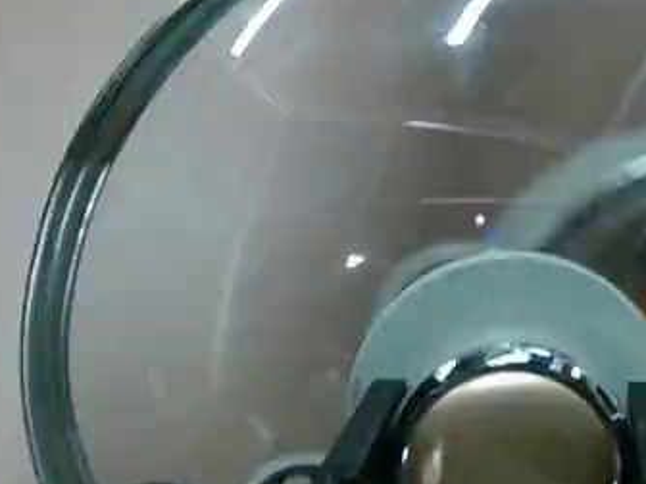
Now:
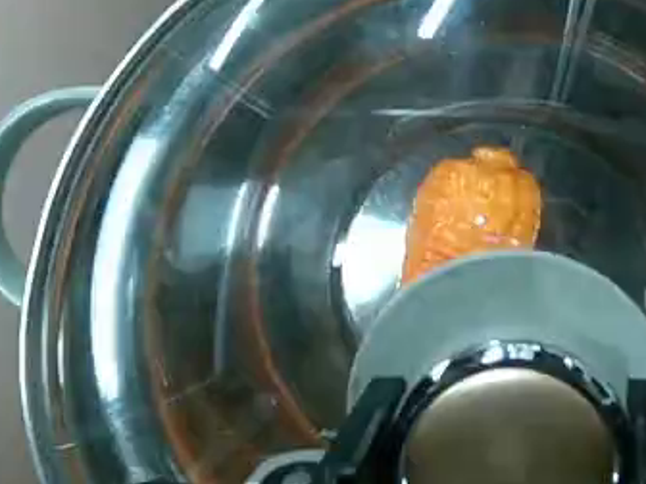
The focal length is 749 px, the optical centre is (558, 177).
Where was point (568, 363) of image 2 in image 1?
moved
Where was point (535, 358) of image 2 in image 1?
moved
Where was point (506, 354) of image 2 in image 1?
moved
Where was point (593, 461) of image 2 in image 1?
moved
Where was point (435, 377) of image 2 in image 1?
moved
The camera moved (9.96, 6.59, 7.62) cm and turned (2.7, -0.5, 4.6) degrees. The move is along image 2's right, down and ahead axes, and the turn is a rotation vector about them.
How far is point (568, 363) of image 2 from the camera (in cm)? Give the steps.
Same point in image 1: it moved, so can't triangulate
Estimated depth ≈ 13.5 cm
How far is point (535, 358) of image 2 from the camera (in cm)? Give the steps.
Same point in image 1: it moved, so can't triangulate
Estimated depth ≈ 13.4 cm
